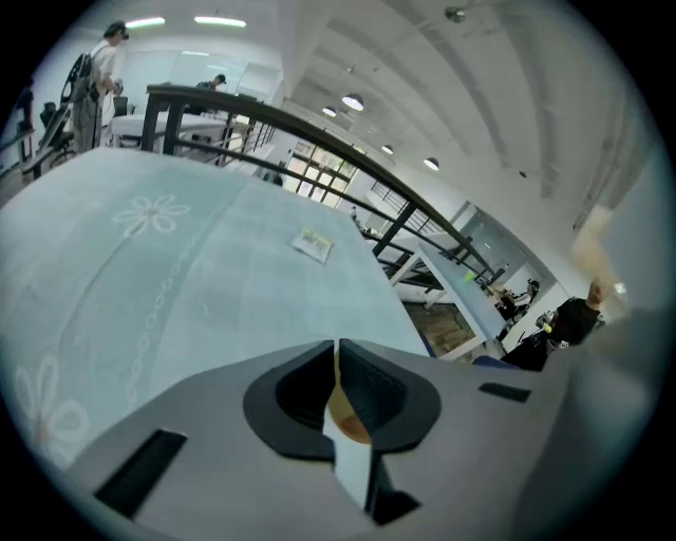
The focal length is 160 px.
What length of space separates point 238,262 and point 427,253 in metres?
1.220

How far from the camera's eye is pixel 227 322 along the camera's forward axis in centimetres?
16.4

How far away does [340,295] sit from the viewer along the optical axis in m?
0.300

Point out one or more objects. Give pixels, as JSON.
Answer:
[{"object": "bowl", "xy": [348, 415]}]

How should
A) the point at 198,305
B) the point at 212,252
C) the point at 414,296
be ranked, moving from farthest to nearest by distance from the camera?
the point at 414,296 > the point at 212,252 > the point at 198,305

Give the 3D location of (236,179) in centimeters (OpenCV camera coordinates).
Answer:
(-32.4, -27.9, 43.3)

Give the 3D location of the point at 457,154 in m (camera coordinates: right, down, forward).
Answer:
(4.134, -3.725, 3.951)

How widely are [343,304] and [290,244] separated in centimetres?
16.9

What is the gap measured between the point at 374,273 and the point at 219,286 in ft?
1.184

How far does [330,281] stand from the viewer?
0.312 meters

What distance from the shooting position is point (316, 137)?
1.907ft

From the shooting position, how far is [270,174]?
586.5 centimetres

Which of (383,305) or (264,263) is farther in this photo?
(383,305)

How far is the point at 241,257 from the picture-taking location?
0.794 ft

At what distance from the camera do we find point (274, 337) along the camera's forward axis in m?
0.183

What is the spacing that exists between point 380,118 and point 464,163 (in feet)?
10.732

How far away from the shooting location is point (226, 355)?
139 millimetres

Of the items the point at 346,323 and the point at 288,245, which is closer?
the point at 346,323
